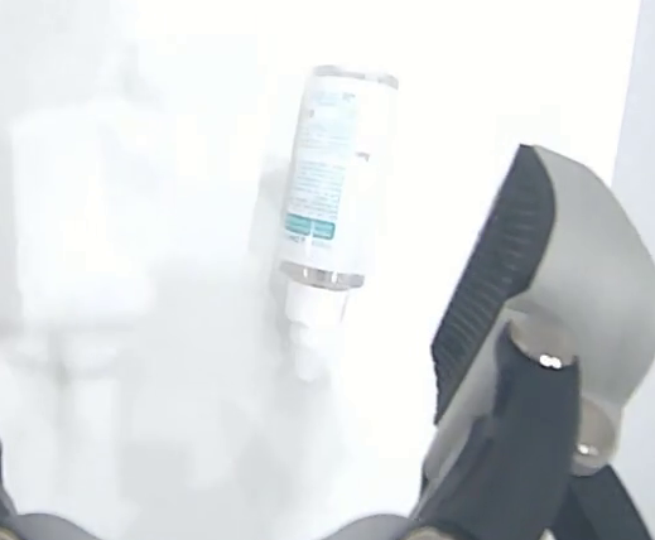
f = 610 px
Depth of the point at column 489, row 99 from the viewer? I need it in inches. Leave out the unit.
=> 12.1
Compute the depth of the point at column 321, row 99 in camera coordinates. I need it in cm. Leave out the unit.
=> 26.6
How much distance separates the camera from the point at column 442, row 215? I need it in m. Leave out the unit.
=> 0.315
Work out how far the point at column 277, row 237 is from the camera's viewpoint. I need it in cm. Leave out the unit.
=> 31.3
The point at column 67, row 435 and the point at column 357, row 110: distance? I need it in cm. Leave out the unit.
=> 21.9
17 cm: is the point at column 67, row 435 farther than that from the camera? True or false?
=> true
